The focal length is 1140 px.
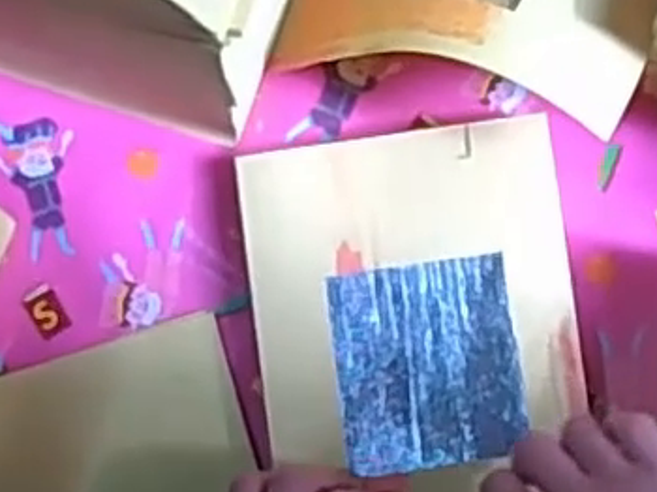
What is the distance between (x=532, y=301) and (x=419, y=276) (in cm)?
5.7

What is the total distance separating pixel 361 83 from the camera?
618mm

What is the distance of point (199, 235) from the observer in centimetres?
61.5

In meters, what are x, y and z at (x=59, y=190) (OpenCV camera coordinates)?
(-0.143, -0.028, 0.629)

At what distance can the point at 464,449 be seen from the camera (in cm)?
55.3

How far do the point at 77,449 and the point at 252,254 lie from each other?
140 mm

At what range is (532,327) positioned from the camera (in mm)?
557

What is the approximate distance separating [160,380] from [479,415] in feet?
0.56

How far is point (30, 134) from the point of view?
63.4cm

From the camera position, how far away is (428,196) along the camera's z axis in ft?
1.89

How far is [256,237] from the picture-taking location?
0.58 m

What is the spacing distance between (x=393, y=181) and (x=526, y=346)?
0.11m

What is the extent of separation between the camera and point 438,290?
0.57 m

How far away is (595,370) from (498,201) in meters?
0.10

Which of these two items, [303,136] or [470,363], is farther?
[303,136]

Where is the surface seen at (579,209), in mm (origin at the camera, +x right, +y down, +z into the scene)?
(131, -19, 590)

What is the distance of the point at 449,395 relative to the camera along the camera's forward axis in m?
0.56

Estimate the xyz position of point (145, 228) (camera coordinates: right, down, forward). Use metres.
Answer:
(-0.096, -0.009, 0.619)

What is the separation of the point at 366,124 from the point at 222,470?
19.8 cm
